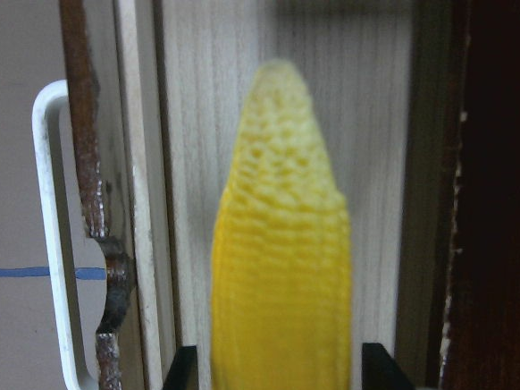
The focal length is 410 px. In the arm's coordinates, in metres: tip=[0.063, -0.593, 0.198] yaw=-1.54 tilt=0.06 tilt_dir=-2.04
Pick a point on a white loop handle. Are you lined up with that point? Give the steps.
White loop handle: pixel (53, 250)
Spot straight below the gripper: (278, 365)
Offset right in the image: about -0.103 m
Offset up in the image: about 0.037 m
Image right, in the arm's axes = (cos(yaw), sin(yaw)) = (cos(-1.54), sin(-1.54)) = (0.031, -1.000)
Image up, in the arm's axes = (-sin(yaw), cos(yaw)) = (1.000, 0.031)
Move = offset right * image right + offset up * image up = -0.103 * (0.031, -1.000) + 0.037 * (1.000, 0.031) = (0.034, 0.104) m
Goal = tip + move = (0.063, -0.593) + (0.034, 0.104) = (0.097, -0.489) m
Distance to move = sqrt(0.034^2 + 0.104^2) = 0.109 m
Lined up (within 0.02 m)? 0.109 >= 0.02, so no
